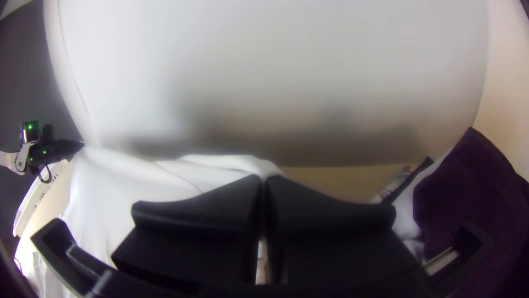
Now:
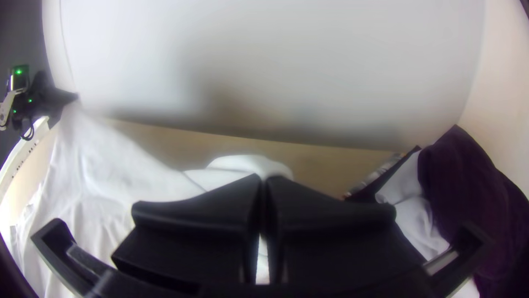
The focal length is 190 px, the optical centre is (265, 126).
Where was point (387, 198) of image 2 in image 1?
hidden
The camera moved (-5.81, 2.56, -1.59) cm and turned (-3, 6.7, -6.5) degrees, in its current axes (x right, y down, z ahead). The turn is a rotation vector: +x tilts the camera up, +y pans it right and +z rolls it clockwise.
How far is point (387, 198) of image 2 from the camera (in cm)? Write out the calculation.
In image 1: hidden, so can't triangulate
Depth by eye ≈ 14.6 cm
